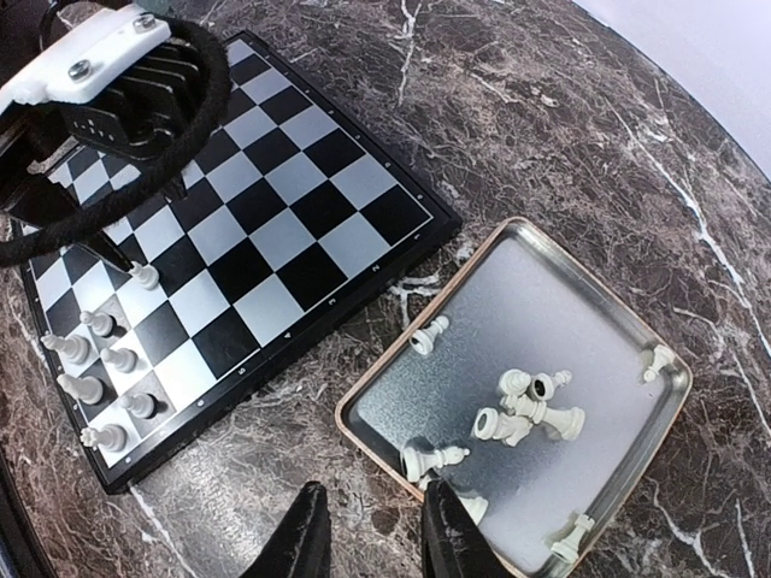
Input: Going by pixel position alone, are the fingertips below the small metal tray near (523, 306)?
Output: yes
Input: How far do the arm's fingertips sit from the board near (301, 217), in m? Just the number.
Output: 0.190
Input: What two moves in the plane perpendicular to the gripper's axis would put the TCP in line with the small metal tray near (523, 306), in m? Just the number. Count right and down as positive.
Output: (0.091, 0.027)
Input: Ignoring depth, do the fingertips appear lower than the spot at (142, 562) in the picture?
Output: no
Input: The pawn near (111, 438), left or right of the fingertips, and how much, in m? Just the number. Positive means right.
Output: -0.157
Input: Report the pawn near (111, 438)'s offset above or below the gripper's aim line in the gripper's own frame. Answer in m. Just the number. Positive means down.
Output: 0.079
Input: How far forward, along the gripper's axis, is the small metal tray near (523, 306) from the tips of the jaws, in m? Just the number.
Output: 0.153
